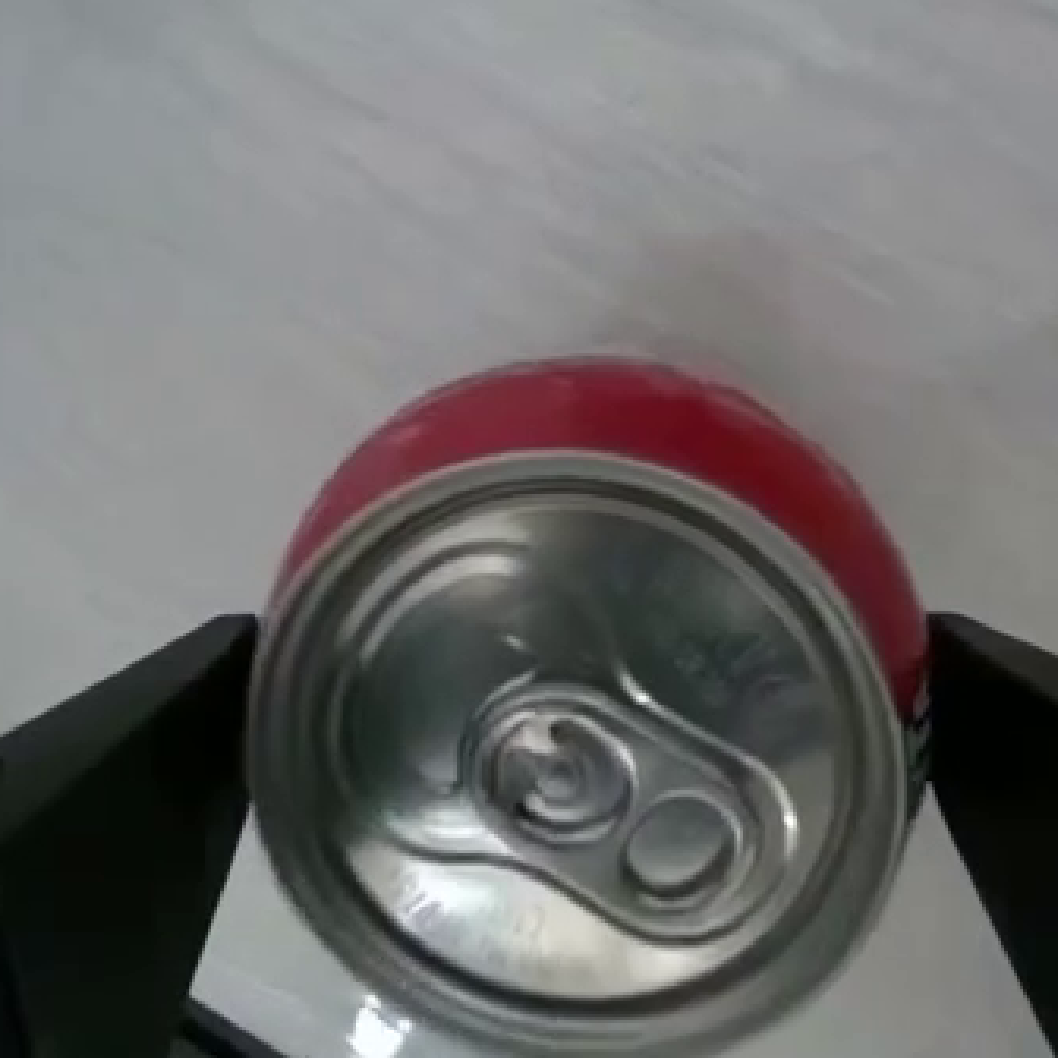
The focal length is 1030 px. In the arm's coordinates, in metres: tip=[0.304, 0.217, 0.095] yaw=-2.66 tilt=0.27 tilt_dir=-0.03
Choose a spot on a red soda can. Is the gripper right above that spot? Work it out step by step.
Red soda can: pixel (584, 760)
Going straight down, the gripper lands at: (594, 662)
Error right in the picture ~ 0.002 m
Error up in the picture ~ -0.001 m
Picture right, in the arm's axes = (cos(yaw), sin(yaw)) = (cos(-2.66), sin(-2.66)) = (-0.886, -0.463)
Picture up, in the arm's axes = (-sin(yaw), cos(yaw)) = (0.463, -0.886)
Move = error right * picture right + error up * picture up = 0.002 * (-0.886, -0.463) + (-0.001) * (0.463, -0.886) = (-0.002, 0.000) m
New position = tip + move = (0.304, 0.217) + (-0.002, 0.000) = (0.302, 0.217) m
Length of the move = sqrt((-0.002)**2 + 0.000**2) = 0.002 m
Lined up (within 0.02 m)? 0.002 < 0.02, so yes
